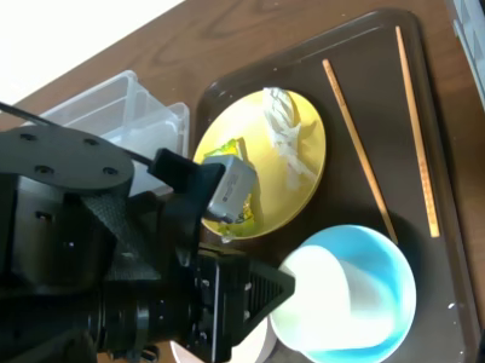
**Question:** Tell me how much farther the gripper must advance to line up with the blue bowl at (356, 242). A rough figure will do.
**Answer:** ~0.23 m

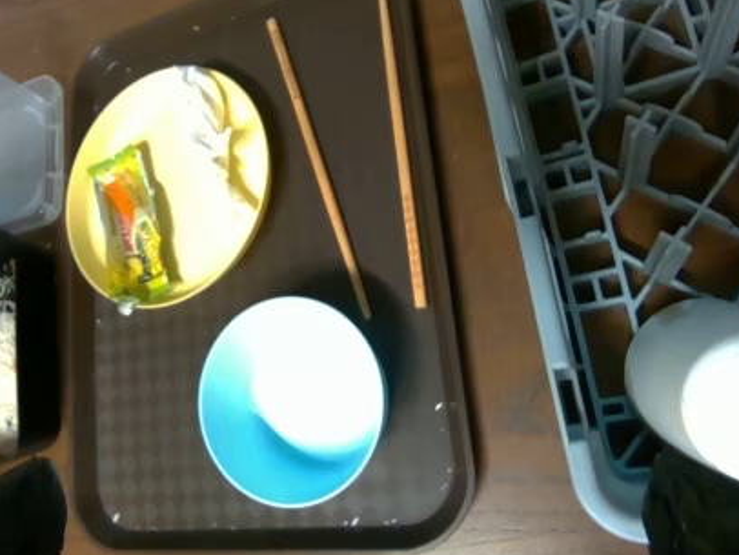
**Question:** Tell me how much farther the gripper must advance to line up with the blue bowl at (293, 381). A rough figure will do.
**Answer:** ~0.25 m

